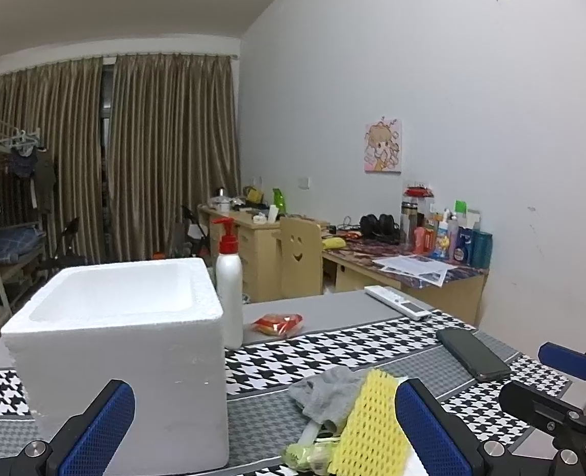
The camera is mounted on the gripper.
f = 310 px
[INFO] range the green-white wrapper at column 308, row 455 to the black phone at column 474, row 353: 36 cm
[INFO] range the red snack packet at column 277, row 325 to the grey cloth at column 331, row 391: 23 cm
[INFO] farther target (the grey cloth at column 331, row 391, the white pump bottle at column 229, row 287): the white pump bottle
[INFO] estimated depth of the green-white wrapper at column 308, row 455: 22 cm
[INFO] viewer distance to pixel column 293, row 126: 263 cm
[INFO] camera range to the white remote at column 397, row 302: 66 cm
[INFO] the red snack packet at column 277, row 325 vs the white foam box at column 124, row 358 depth delta: 33 cm
